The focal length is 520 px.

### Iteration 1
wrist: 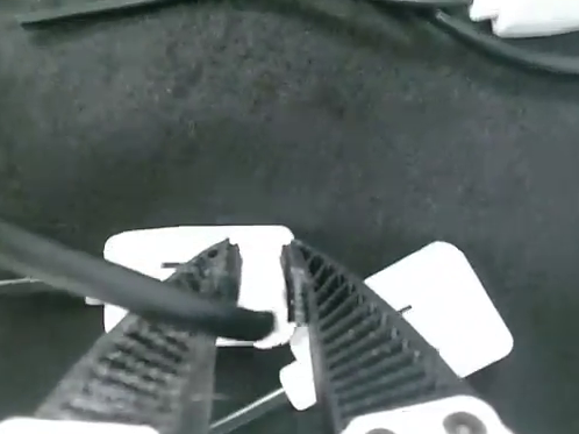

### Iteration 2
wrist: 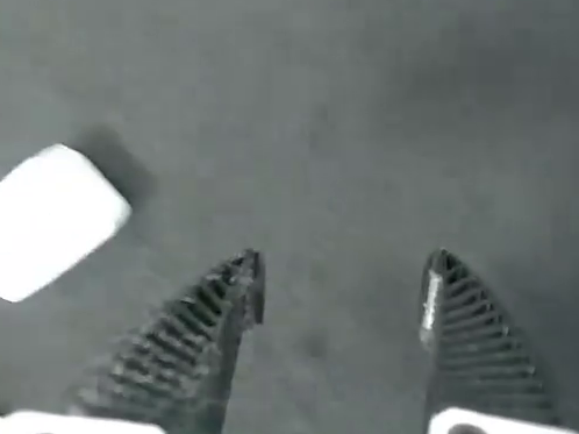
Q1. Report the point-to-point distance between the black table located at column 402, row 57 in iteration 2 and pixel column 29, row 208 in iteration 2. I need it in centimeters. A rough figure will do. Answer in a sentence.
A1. The actual distance between the black table located at column 402, row 57 in iteration 2 and pixel column 29, row 208 in iteration 2 is close to 13 centimeters.

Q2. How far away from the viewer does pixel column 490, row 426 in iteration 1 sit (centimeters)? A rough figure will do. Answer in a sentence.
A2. Pixel column 490, row 426 in iteration 1 lies at roughly 8 centimeters from the camera.

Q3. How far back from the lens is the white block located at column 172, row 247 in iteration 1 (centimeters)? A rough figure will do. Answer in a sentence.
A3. The estimated depth of the white block located at column 172, row 247 in iteration 1 from the camera is 16 centimeters.

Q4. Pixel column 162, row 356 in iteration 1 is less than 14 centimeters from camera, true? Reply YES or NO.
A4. YES

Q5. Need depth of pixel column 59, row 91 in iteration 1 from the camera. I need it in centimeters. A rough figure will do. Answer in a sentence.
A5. As far as I can tell, pixel column 59, row 91 in iteration 1 is 18 centimeters from the camera.

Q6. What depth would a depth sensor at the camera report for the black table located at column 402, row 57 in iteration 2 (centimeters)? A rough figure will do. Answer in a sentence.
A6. As far as I can tell, the black table located at column 402, row 57 in iteration 2 is 16 centimeters from the camera.

